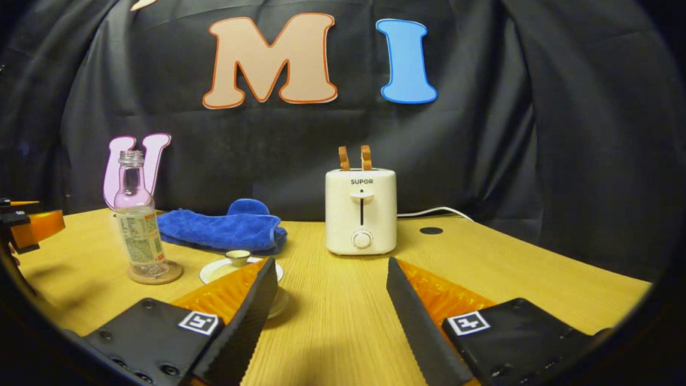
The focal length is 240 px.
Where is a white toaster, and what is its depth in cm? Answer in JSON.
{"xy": [358, 188], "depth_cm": 39.1}
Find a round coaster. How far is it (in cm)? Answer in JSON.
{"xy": [176, 269], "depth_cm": 27.0}
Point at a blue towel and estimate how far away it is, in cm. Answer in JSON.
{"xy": [245, 230], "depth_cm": 41.8}
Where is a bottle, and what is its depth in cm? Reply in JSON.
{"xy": [143, 228], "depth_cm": 22.8}
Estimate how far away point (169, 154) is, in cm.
61.1
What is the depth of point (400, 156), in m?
0.636
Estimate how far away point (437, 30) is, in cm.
64.4
